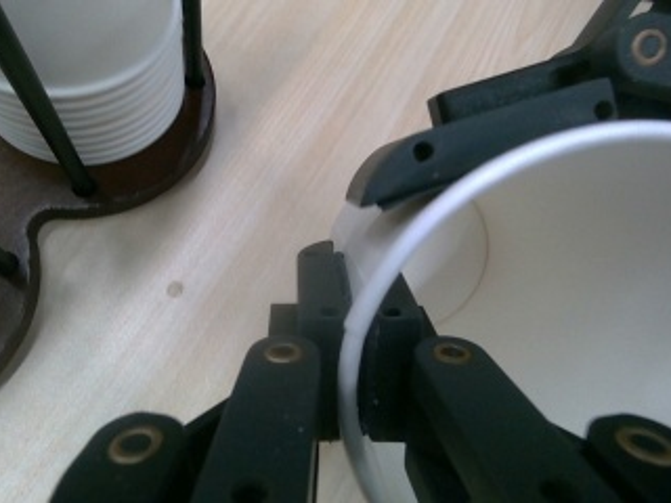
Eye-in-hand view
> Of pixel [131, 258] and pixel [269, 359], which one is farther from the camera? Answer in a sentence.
Between pixel [269, 359] and pixel [131, 258], the more distant from the lens is pixel [131, 258].
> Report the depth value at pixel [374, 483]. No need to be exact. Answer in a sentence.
Pixel [374, 483] lies at roughly 8 cm from the camera.
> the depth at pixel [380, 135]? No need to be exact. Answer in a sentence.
Seen from the camera, pixel [380, 135] lies at a depth of 22 cm.
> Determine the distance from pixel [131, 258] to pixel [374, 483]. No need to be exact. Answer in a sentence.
Taking depth into account, pixel [131, 258] and pixel [374, 483] are 13 cm apart.
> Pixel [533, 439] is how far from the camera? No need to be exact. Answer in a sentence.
In camera coordinates, pixel [533, 439] has a depth of 6 cm.
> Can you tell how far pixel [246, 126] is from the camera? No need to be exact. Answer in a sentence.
Pixel [246, 126] lies at roughly 20 cm from the camera.
